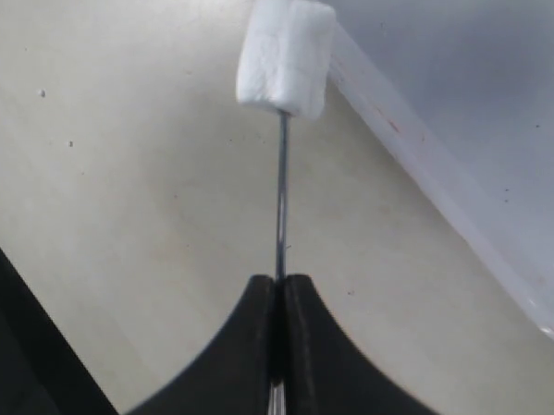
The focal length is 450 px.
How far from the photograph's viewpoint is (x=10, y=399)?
0.35m

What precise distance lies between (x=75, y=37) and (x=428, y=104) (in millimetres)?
240

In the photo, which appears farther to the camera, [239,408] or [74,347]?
[74,347]

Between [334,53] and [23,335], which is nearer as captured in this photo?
[334,53]

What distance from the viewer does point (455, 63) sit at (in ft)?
0.62

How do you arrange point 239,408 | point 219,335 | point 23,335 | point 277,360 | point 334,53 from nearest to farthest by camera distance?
point 239,408
point 219,335
point 277,360
point 334,53
point 23,335

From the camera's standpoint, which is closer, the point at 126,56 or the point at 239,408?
the point at 239,408

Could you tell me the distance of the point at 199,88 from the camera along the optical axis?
0.844ft

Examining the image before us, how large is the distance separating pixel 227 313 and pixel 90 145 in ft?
0.48

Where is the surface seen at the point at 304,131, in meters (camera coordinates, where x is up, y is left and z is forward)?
(0.038, -0.014, 0.226)

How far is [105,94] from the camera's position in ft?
0.96

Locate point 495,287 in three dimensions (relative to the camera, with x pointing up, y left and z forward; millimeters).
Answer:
(-33, -89, 187)

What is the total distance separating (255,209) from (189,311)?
7.4 cm

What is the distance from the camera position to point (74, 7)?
1.004 feet

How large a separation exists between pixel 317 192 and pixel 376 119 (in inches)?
1.78

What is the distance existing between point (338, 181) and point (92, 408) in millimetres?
224

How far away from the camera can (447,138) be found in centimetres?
19.3

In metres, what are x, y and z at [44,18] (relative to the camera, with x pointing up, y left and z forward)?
(0.134, 0.164, 0.321)

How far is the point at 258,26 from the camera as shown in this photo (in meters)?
0.10

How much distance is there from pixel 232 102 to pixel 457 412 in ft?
0.60

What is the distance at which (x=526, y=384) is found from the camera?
183 millimetres

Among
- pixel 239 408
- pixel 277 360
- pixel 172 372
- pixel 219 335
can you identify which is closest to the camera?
pixel 239 408

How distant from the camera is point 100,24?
11.59 inches
